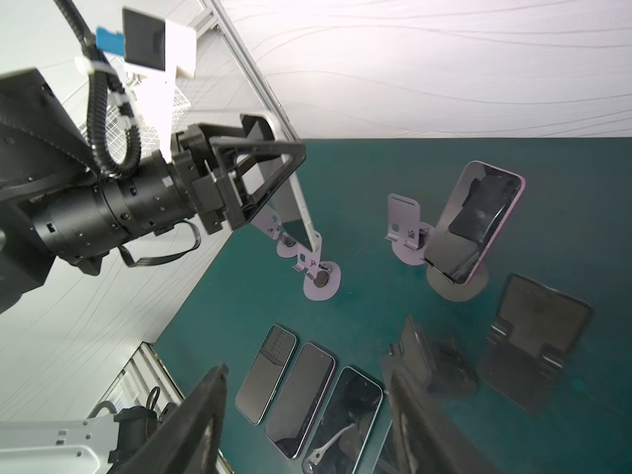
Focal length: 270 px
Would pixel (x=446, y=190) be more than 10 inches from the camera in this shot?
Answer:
Yes
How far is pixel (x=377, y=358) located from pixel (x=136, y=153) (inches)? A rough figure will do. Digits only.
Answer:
16
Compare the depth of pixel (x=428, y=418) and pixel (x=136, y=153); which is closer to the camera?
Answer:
pixel (x=428, y=418)
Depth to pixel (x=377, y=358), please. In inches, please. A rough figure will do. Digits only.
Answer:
17
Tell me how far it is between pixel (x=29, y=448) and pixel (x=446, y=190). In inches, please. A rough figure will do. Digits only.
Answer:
28
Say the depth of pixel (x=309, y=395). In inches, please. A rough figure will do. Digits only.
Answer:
17
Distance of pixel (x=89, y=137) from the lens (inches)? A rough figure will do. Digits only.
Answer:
7
